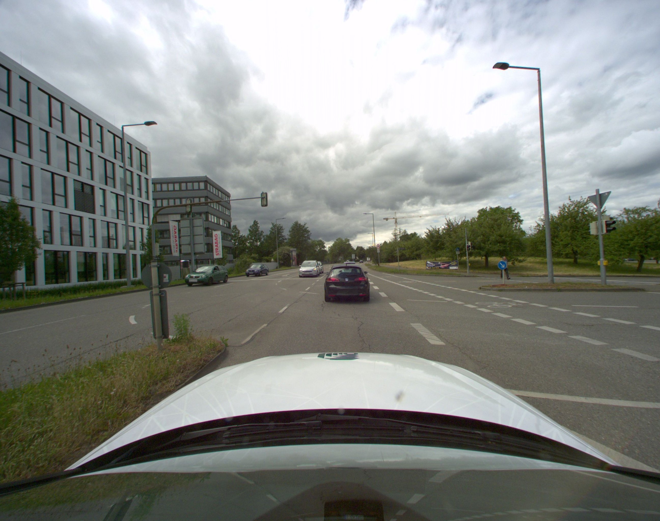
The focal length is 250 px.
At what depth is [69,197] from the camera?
2365cm

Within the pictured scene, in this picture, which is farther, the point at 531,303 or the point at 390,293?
the point at 390,293

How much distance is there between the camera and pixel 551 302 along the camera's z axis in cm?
824

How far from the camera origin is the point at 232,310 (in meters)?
8.40

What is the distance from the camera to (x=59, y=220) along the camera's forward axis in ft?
73.9

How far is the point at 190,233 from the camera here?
2246 centimetres

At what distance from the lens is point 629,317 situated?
5910 mm

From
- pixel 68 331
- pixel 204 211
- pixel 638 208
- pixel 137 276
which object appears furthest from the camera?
pixel 204 211

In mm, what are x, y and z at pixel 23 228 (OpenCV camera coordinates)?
(-19082, -1886, 15158)

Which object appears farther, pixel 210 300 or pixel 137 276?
pixel 137 276

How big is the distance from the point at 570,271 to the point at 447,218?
50.2 feet

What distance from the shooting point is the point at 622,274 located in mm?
21104

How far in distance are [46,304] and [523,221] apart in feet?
181

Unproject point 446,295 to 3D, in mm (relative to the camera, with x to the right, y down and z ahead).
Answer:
(4721, 1519, 10394)

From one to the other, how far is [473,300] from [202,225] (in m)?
22.3

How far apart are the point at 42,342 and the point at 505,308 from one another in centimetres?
1163

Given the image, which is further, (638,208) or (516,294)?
(638,208)

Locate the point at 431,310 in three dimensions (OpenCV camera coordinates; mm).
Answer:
(2945, 1542, 7507)

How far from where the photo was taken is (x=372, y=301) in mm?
9362

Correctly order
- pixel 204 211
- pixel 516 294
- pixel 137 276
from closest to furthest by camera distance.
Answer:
pixel 516 294
pixel 137 276
pixel 204 211

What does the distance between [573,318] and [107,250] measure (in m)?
37.7

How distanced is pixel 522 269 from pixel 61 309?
34968 mm

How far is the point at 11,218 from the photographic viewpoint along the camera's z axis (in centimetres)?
1485
